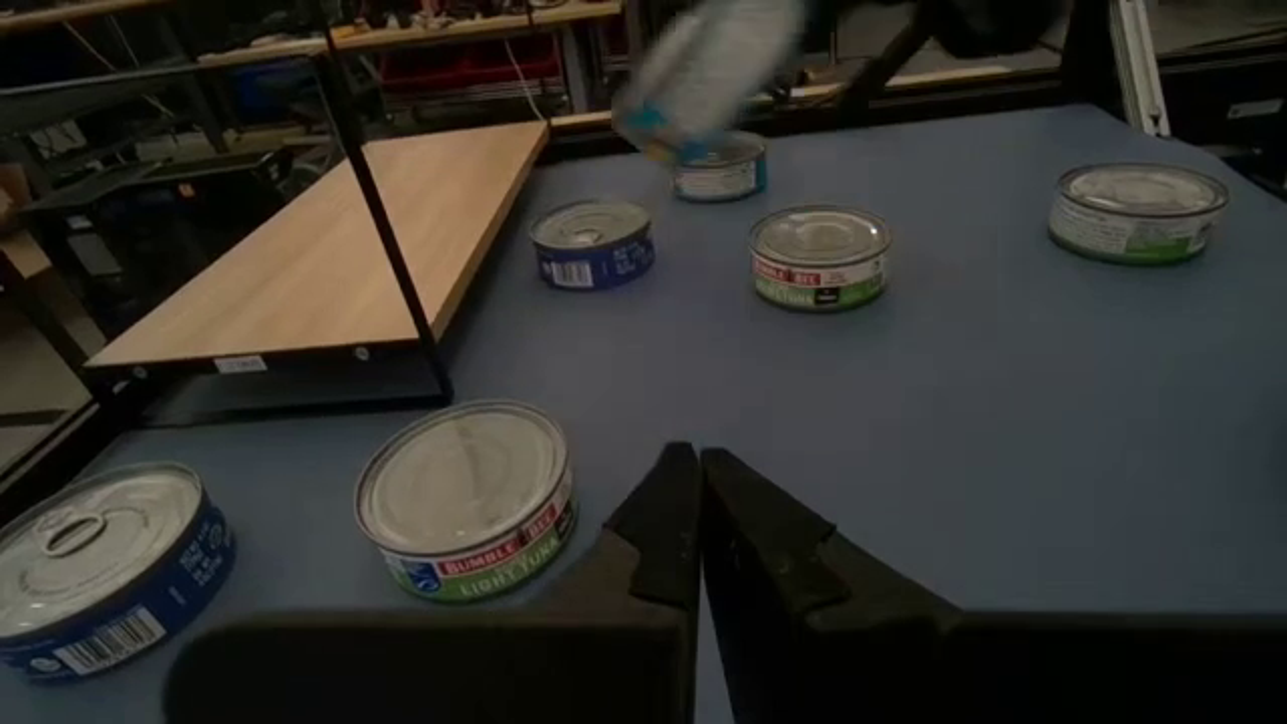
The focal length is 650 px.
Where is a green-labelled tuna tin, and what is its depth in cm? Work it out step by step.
Position in the image: (467, 503)
Opposite edges: (373, 539), (569, 465)
Size in pixels = √((569 - 373)² + (539 - 465)²) = 210 px
Real size ≈ 7.7 cm
Distance = focal length × real size / size in pixels = 650 × 7.7 / 210 = 23.8 cm
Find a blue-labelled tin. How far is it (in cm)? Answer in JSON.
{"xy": [117, 554], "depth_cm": 24.9}
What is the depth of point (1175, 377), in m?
0.30
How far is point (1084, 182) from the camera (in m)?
0.40
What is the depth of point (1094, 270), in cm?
37.8
